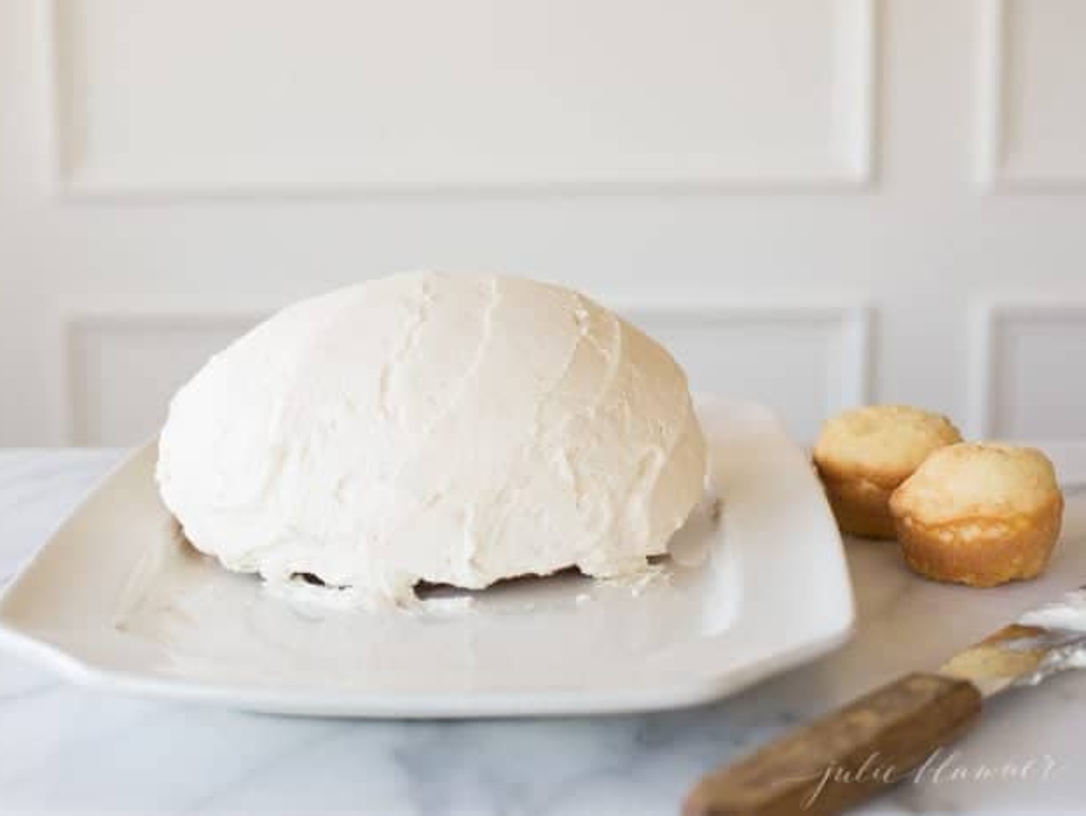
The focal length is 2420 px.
What's the camera's distance to the mini cupcake at pixel column 980, row 514 (mm)? No need to be exact.
=> 987
How far off is the dome-shaped cake at pixel column 435, row 441 from whoever took this picture (mm)? No need to be exact.
=> 969
Distance of the dome-shaped cake at pixel column 435, row 441 relative to the mini cupcake at pixel column 980, row 514 (mm)? No need to be exact.
=> 224
The surface at column 955, row 591 is how far from the surface at column 276, row 402 (mm)? No need to be exact.
=> 290
